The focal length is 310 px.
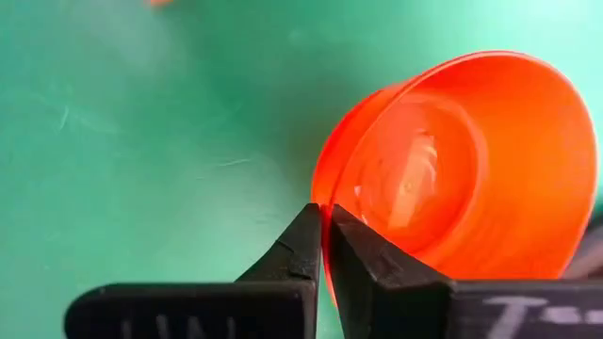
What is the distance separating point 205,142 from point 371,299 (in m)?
0.12

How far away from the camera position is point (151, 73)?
5.74 inches

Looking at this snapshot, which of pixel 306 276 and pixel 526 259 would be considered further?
pixel 526 259

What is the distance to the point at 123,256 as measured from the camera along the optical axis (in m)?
0.16

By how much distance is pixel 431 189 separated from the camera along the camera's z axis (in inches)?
6.13

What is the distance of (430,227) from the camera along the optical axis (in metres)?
0.16

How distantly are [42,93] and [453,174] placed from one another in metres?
0.20

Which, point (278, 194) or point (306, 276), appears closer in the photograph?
point (306, 276)

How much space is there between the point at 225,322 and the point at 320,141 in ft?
0.45

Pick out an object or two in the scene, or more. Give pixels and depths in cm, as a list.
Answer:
- red bowl (463, 165): 15.5 cm

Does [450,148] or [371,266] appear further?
[450,148]

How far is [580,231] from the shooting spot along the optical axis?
136 millimetres

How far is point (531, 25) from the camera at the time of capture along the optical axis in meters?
0.17

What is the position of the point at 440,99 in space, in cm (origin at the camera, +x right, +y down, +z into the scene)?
(6.5, -3.3, 14.1)

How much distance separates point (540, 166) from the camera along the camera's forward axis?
142 millimetres

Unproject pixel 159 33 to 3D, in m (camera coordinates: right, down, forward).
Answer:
(-0.065, -0.064, 0.143)

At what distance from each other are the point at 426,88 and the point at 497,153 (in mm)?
51

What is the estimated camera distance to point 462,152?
15.3 centimetres
